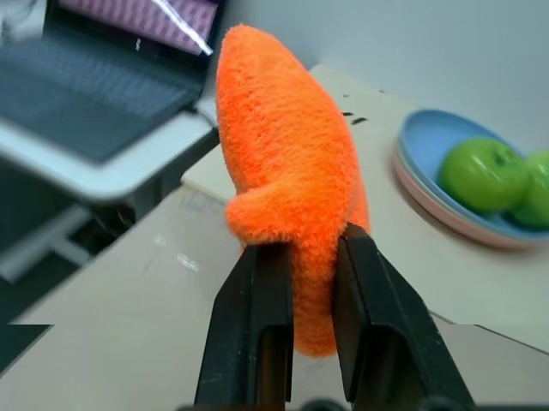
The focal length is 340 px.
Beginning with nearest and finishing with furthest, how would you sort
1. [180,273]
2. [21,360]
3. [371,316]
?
[371,316] → [21,360] → [180,273]

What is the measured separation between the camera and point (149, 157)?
0.424 meters

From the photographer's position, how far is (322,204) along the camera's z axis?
0.083 metres

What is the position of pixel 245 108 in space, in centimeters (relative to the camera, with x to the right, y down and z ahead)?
(-0.9, -3.0, 10.4)

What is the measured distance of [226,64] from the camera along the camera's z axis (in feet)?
0.371

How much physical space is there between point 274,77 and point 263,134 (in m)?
0.021

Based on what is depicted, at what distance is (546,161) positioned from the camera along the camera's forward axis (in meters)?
0.321

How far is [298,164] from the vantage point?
0.297ft

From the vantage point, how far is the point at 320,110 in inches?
4.00

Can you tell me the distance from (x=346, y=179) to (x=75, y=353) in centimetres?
19.1

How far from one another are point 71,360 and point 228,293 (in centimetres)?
17.4

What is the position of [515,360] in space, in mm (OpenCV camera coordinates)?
(179, 115, 248)

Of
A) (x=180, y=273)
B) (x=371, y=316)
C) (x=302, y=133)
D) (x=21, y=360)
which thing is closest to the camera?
(x=371, y=316)

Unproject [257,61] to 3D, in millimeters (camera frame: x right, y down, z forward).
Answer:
(-5, -47, 108)

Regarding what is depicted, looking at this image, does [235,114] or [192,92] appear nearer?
[235,114]

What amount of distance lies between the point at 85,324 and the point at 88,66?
0.485 meters

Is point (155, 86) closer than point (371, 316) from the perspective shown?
No

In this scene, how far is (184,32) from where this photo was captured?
526 mm

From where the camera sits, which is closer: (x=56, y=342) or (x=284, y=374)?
(x=284, y=374)

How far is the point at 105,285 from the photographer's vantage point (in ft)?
0.752

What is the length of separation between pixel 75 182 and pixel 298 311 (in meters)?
0.362

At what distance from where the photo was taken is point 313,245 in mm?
79

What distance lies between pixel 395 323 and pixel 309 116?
6.2 cm
